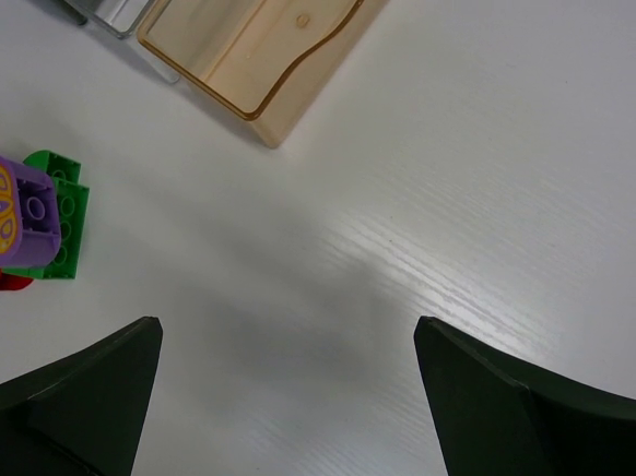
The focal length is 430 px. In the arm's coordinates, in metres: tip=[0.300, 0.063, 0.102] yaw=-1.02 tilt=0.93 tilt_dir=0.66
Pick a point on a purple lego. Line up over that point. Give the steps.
Purple lego: pixel (25, 224)
Spot straight below the gripper: (317, 314)
Offset right in the image ≈ -0.158 m
Offset up in the image ≈ 0.054 m
Image right, in the arm's axes = (cos(yaw), sin(yaw)) = (cos(-1.02), sin(-1.02)) = (0.523, -0.852)
Image up, in the arm's axes = (-sin(yaw), cos(yaw)) = (0.852, 0.523)
Move = offset right · image right + offset up · image up = -0.158 · (0.523, -0.852) + 0.054 · (0.852, 0.523) = (-0.037, 0.163) m
Goal = tip + move = (0.300, 0.063) + (-0.037, 0.163) = (0.263, 0.226) m
Distance to move = √((-0.037)² + 0.163²) = 0.167 m
Lined up to begin with (within 0.02 m)? 0.167 ≥ 0.02, so no
